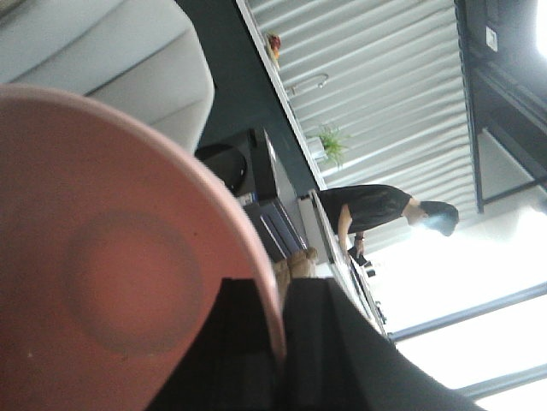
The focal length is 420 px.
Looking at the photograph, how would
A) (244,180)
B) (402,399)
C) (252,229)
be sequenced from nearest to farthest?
1. (402,399)
2. (252,229)
3. (244,180)

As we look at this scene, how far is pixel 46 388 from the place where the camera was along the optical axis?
15.7cm

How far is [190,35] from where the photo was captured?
1.049 m

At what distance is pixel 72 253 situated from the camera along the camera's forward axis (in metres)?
0.163

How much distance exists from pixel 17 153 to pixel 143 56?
0.949 metres

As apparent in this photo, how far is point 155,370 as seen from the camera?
0.159 metres

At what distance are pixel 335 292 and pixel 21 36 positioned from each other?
0.914 metres

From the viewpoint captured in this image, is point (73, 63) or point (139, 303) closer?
point (139, 303)

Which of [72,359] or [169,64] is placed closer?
[72,359]

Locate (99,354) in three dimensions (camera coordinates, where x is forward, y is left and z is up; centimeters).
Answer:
(16.5, 6.6, -6.2)

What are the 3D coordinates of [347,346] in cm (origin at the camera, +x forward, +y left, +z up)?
(8.0, -1.4, -2.8)

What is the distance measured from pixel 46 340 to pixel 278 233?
5.745ft

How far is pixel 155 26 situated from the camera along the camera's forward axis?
0.972 m

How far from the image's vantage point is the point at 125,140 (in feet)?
0.411

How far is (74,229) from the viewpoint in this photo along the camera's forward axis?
0.160 m

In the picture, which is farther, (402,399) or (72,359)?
(72,359)

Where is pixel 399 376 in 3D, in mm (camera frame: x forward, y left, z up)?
(71, -21, -30)

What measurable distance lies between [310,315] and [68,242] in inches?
4.29

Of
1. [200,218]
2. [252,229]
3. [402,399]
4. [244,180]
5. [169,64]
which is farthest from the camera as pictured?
[244,180]

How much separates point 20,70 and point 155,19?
0.303 meters

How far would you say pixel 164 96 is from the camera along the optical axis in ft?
3.407

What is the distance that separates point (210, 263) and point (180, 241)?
0.015m

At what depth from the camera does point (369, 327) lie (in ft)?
0.281
